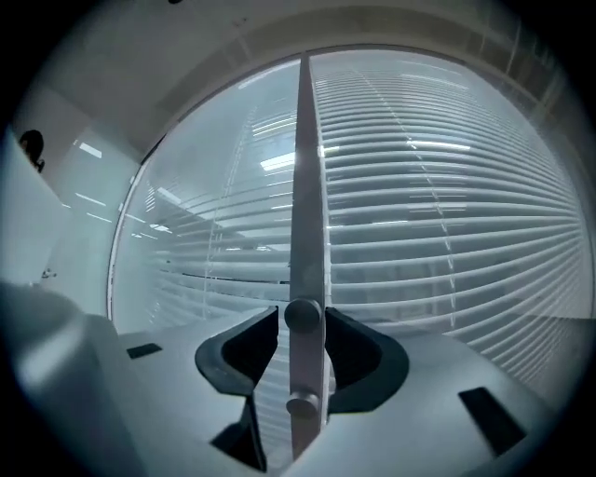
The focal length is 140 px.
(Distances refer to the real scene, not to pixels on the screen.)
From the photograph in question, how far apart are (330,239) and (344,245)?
0.016 m

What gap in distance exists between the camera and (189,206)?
26.5 centimetres

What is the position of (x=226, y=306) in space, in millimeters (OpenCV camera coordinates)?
(-104, 102, 179)

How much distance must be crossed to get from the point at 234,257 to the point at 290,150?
19.4 cm

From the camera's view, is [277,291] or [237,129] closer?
[277,291]

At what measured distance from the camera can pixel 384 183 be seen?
0.486 feet

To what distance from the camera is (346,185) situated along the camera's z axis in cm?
16.1

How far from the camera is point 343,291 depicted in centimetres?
13.2

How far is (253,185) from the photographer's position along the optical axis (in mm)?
217

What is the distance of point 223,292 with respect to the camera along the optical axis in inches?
7.37

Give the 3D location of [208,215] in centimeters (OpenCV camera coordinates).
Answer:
(-17.0, -3.9, 23.7)

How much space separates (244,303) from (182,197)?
0.998 feet

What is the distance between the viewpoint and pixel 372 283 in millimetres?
126

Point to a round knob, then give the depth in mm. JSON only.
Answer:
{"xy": [303, 315], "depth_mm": 105}

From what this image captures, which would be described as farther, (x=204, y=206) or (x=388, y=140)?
(x=204, y=206)

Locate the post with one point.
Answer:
(304, 185)

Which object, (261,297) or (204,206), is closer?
(261,297)

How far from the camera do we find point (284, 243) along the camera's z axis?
17.9 centimetres

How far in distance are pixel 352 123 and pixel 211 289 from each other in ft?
1.141
